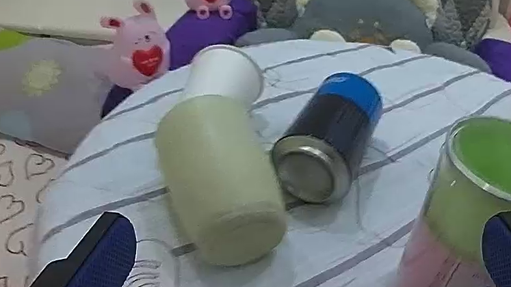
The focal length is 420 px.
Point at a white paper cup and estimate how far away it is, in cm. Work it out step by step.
Pixel: (226, 72)
Opposite edges: (190, 69), (263, 79)
Span in the image = √((263 − 190)² + (79 − 69)²) = 74 px
True span ≈ 6.7 cm
Distance from the camera = focal length × true span / span in the image = 420 × 6.7 / 74 = 38.0 cm
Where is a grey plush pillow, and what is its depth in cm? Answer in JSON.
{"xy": [40, 90], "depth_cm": 93.1}
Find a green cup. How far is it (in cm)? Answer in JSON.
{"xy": [495, 167], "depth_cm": 19.5}
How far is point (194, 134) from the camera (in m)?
0.276
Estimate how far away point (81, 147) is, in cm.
34.8
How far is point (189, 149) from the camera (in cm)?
26.9
